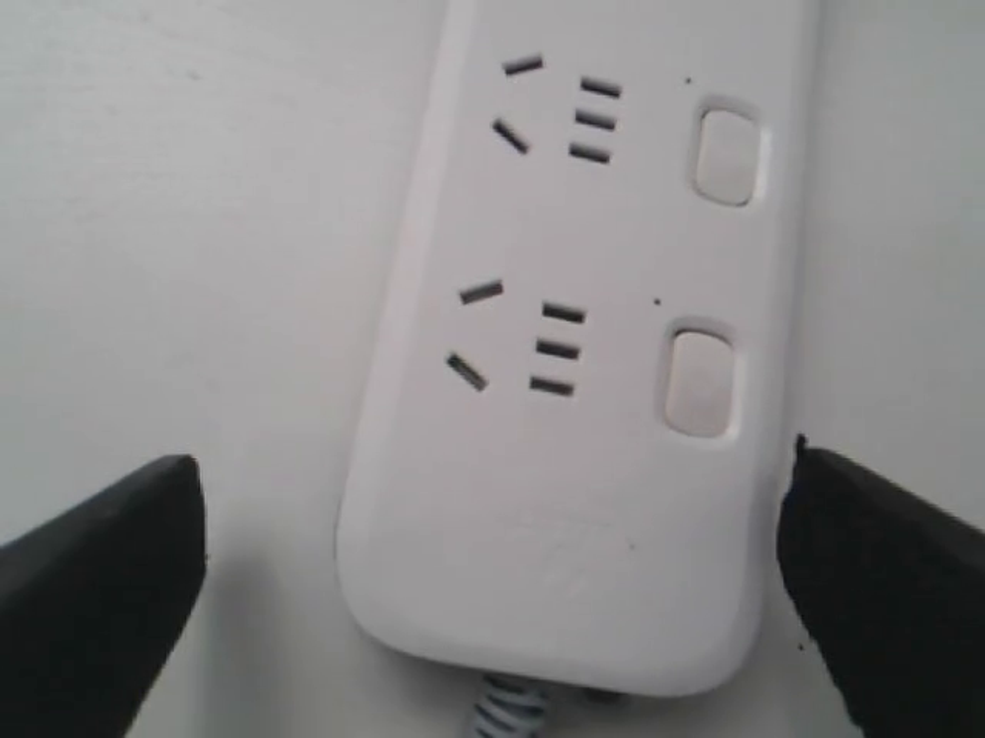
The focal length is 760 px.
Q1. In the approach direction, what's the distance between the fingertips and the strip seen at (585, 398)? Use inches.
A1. 0.6 in.

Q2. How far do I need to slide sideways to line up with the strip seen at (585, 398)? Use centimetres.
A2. 1.4 cm right.

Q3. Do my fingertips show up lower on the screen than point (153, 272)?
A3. Yes.

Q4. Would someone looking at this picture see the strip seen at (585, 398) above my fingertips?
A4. Yes.

